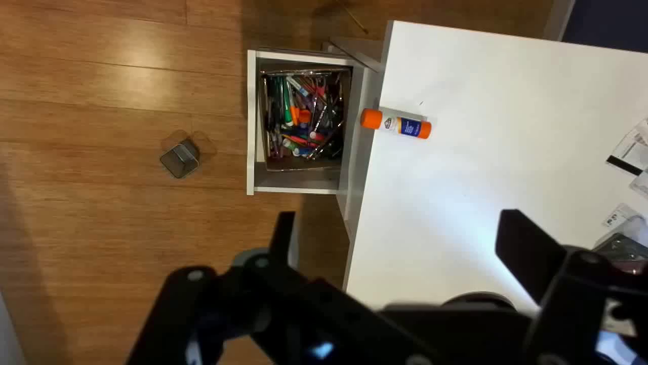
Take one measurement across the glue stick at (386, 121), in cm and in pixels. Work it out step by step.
Real size: about 10.5 cm
Endpoints: (361, 116), (430, 130)
Apparent size = sqrt((430 - 361)^2 + (130 - 116)^2) = 70 px
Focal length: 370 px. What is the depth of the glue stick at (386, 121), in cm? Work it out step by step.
Depth = focal length * real size / apparent size = 370 * 10.5 / 70 = 55.5 cm
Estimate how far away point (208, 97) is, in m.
1.238
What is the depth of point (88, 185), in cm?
131.6
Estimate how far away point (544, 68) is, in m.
0.551
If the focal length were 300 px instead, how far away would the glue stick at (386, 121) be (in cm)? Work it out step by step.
Depth = focal length * real size / apparent size = 300 * 10.5 / 70 = 45.0 cm
